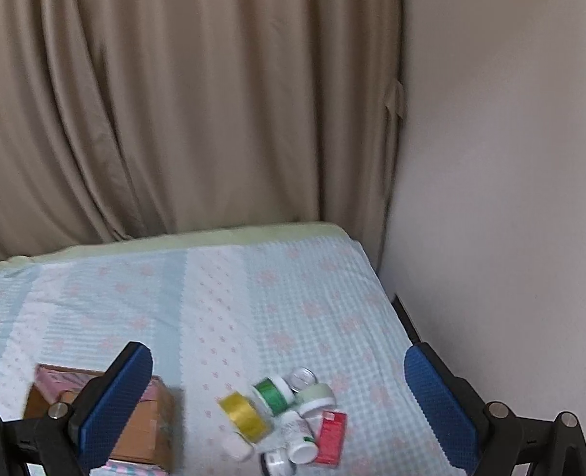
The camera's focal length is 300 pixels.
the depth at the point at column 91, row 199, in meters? Roughly 0.840 m.
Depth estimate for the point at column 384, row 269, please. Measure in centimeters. Roughly 103.5 cm.
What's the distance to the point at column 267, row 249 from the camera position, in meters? Roughly 0.856 m.
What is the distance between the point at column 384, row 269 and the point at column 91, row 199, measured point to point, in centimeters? Roughly 106.2 cm.
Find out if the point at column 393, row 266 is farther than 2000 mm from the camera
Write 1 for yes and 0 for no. 0
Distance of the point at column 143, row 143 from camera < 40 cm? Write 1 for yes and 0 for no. 0
